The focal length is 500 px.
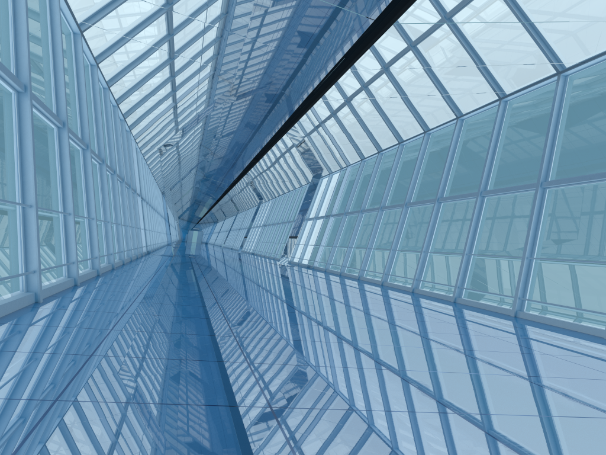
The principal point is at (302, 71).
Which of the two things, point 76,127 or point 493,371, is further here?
point 76,127

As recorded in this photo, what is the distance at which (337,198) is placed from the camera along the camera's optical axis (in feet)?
73.4

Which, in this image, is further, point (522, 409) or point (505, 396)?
point (505, 396)

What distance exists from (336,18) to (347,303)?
15.2 feet

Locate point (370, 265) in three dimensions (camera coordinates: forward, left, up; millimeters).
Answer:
(31971, -4324, -12398)

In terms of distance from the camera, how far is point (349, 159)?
66.4 ft

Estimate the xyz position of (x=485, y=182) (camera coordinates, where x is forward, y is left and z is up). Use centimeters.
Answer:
(1108, -404, -245)

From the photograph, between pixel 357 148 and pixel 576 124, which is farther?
pixel 576 124

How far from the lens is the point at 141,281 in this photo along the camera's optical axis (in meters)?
8.55

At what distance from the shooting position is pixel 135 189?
18.8 meters

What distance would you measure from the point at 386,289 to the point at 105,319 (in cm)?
905

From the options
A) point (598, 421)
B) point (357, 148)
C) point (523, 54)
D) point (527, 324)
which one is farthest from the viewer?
point (357, 148)

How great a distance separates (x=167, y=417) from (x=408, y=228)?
109ft

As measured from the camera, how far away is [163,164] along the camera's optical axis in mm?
26511

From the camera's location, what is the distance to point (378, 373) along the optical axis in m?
3.42

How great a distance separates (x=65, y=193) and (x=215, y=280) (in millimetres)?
4049

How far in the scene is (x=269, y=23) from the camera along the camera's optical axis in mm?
7303

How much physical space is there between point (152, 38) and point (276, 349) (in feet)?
21.5

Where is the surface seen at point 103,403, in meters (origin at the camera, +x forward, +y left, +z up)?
(2.34, 0.93, -1.55)

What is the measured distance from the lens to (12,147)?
2257 centimetres

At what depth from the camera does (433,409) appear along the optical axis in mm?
2708

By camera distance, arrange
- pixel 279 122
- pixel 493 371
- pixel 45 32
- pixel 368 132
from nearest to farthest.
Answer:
pixel 493 371, pixel 279 122, pixel 368 132, pixel 45 32

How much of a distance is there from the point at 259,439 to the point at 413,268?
107 feet
